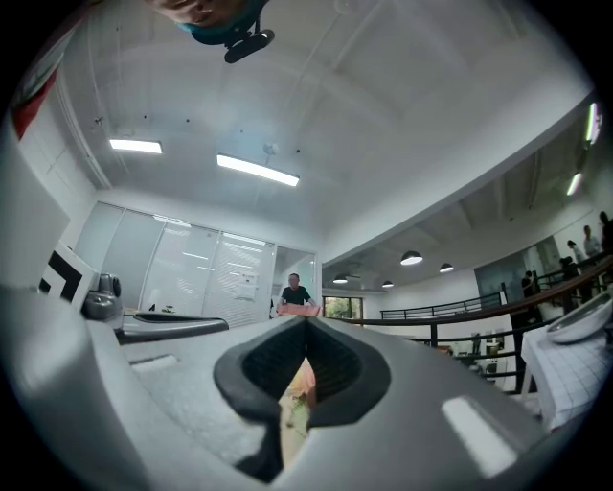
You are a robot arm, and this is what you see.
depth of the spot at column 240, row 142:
220.0 cm
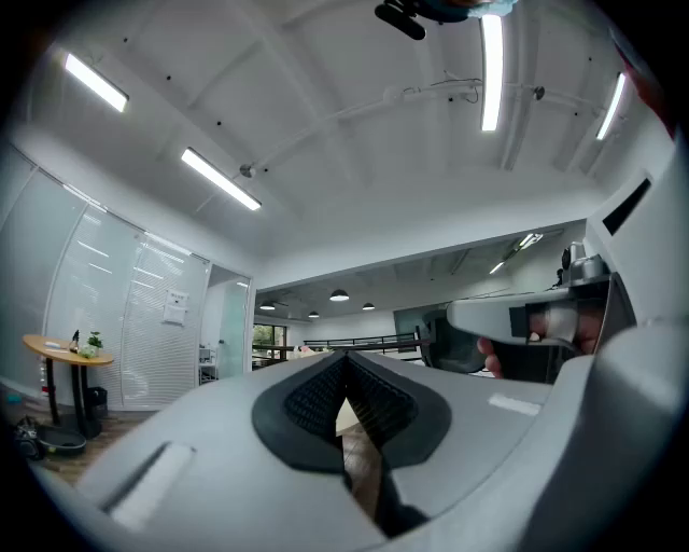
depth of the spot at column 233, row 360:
256.3 cm
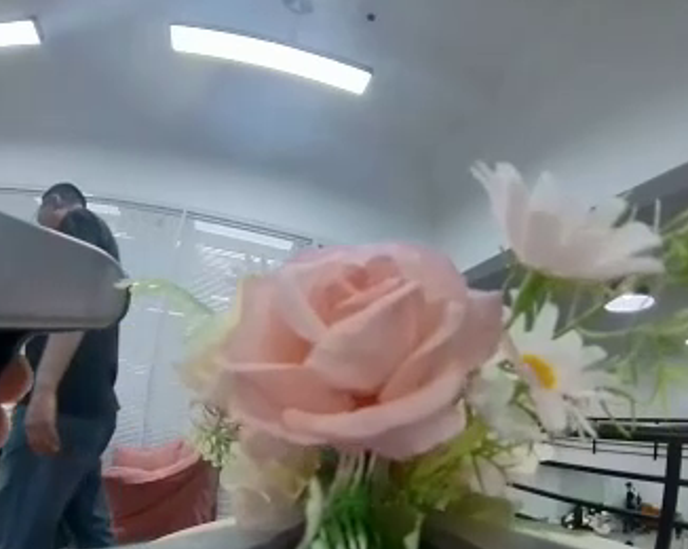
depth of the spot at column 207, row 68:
260.6 cm
